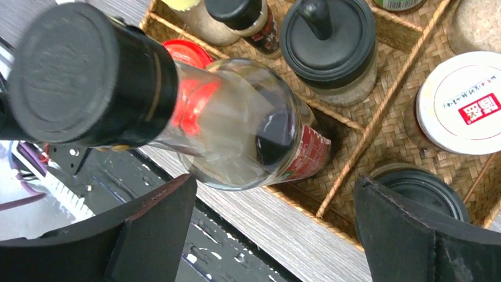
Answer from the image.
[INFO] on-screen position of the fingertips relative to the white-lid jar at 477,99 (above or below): Below.
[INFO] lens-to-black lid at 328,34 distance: 7 inches.
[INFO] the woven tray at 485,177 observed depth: 9 inches.
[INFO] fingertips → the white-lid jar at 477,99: 5 inches.
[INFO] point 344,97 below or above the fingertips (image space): Above.
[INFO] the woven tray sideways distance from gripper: Right 7 inches.
